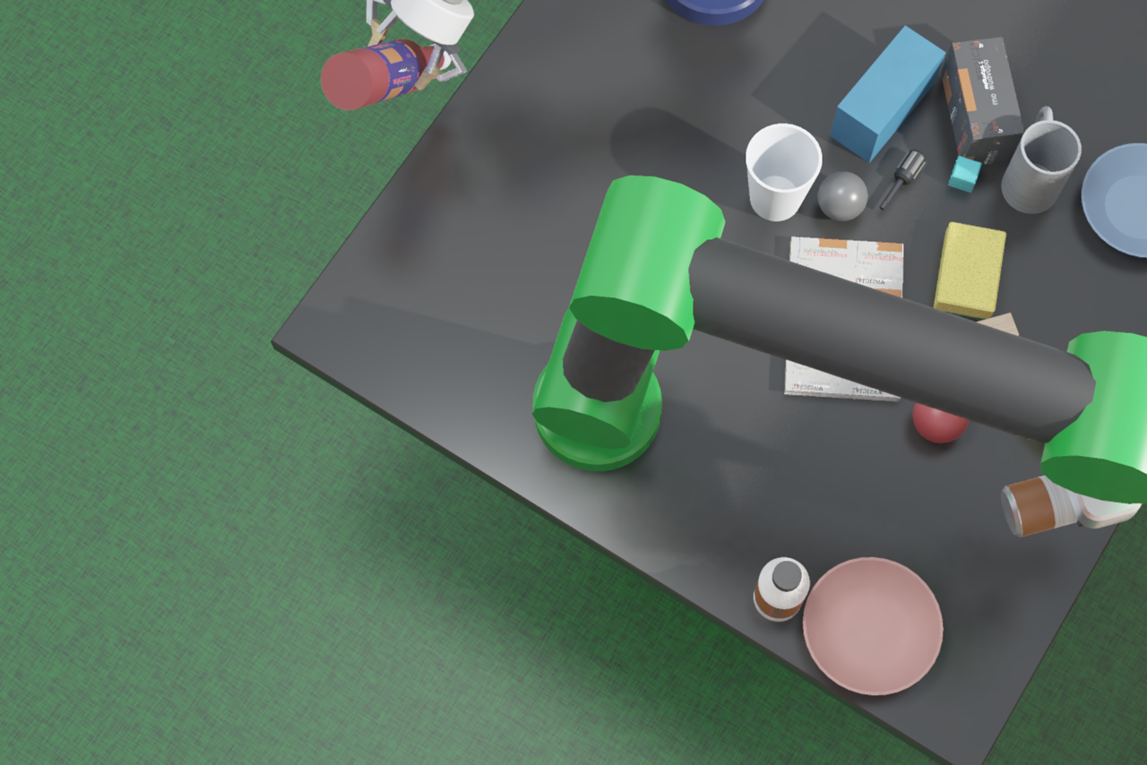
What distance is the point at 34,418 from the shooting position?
2.877 m

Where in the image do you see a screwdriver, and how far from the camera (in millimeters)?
(905,173), 2133 millimeters

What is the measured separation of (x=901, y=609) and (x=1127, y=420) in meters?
0.487

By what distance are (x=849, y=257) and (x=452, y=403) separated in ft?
1.582

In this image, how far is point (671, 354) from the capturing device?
6.851 feet

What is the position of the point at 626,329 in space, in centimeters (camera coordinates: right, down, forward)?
(4.7, -4.7, 162.4)

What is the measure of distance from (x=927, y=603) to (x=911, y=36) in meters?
0.656

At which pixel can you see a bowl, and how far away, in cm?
[873, 626], 198.0 cm

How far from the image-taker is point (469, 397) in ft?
6.807

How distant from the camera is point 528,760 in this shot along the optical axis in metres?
2.697

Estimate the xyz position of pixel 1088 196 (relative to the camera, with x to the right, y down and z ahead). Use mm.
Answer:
(591, -214, 2124)

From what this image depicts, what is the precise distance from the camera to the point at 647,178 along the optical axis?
1600mm

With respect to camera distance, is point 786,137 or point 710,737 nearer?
point 786,137

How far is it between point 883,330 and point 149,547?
5.100 ft

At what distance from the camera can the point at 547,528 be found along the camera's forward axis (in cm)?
281.0

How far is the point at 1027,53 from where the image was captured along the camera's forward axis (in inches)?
86.87

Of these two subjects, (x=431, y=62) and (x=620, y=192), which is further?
(x=431, y=62)

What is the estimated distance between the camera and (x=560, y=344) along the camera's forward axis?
1941 millimetres

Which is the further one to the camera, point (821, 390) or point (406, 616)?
point (406, 616)
